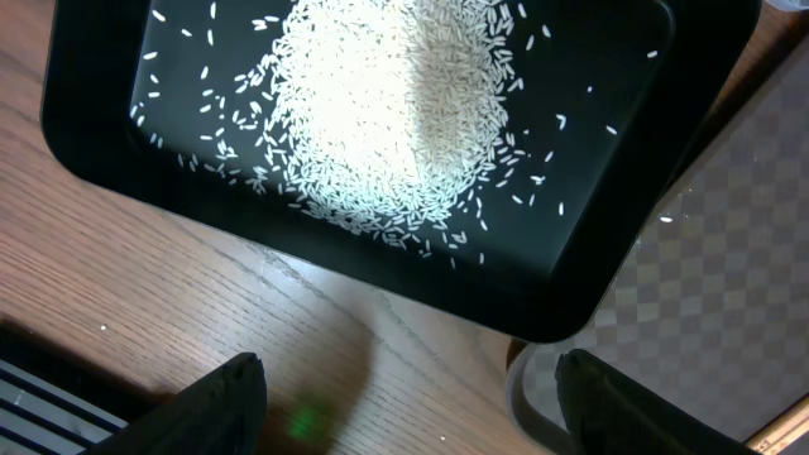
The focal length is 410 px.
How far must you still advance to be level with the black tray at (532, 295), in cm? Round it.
13 cm

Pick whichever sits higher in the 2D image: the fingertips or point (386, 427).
The fingertips

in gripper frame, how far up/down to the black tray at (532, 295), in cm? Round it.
7 cm down

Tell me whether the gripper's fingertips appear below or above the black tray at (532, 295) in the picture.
Below

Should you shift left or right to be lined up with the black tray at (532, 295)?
Right

